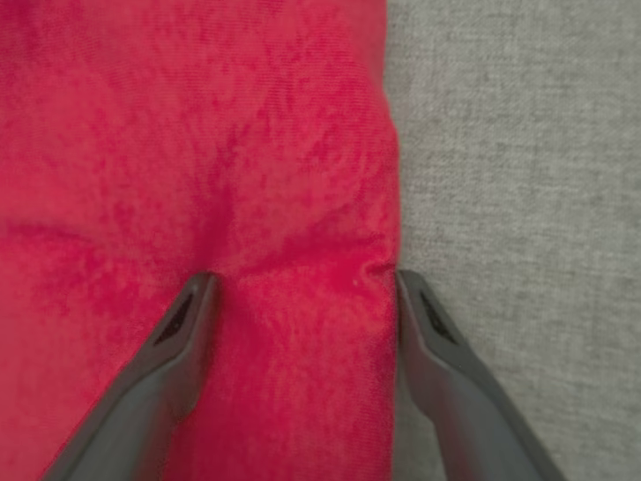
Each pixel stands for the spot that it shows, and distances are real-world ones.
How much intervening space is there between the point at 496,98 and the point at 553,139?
0.01 m

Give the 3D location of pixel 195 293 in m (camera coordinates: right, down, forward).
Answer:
(-0.027, 0.011, 0.094)

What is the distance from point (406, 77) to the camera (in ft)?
0.33

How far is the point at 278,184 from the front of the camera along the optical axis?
0.10 meters

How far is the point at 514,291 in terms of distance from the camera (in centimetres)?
8.6

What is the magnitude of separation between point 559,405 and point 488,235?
33mm

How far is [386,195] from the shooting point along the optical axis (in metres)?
0.09

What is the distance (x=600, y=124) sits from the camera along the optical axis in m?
0.09

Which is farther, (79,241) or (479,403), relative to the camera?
(79,241)

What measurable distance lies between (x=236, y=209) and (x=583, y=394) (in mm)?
76

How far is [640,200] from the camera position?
0.08 metres

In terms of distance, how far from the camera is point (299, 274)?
0.319ft

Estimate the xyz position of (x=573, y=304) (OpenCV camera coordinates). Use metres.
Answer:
(0.046, 0.012, 0.083)

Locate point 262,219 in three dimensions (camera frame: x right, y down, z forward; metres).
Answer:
(-0.013, -0.005, 0.097)

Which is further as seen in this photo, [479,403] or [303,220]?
[303,220]

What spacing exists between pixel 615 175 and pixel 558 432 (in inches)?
1.93

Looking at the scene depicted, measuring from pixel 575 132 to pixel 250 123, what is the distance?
0.223 ft

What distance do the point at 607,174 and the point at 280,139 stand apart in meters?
0.07

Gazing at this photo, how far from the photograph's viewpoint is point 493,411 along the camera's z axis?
0.07 m

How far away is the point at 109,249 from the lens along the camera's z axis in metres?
0.10
